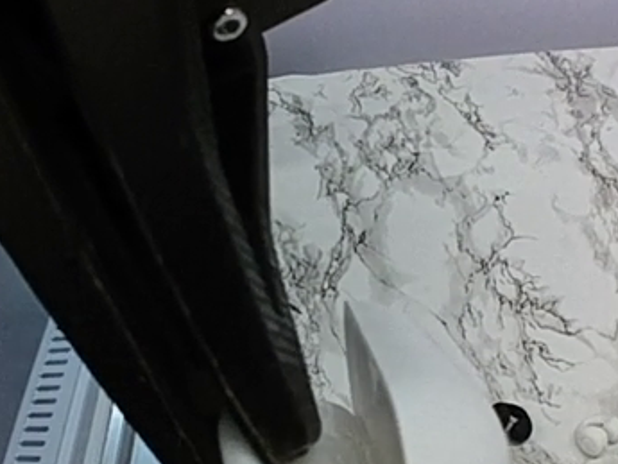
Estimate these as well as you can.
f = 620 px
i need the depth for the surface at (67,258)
around 5.6 cm
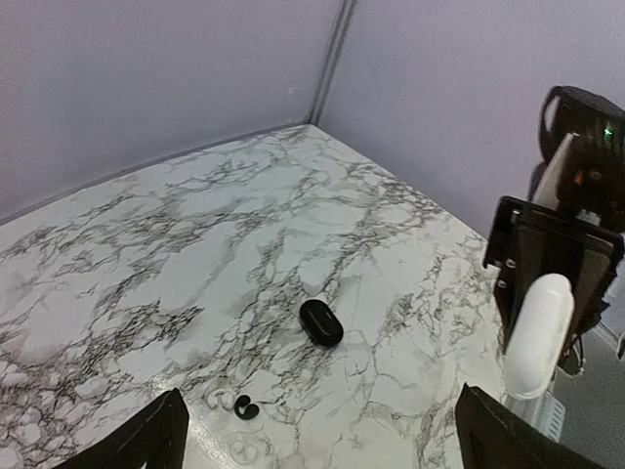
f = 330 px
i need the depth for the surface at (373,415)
around 33.4 cm
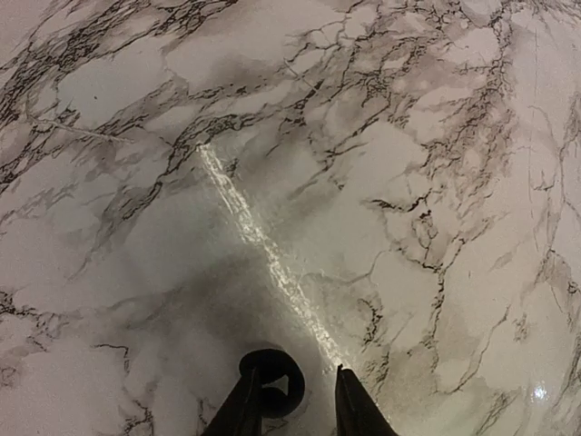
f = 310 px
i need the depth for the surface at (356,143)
around 12.8 cm
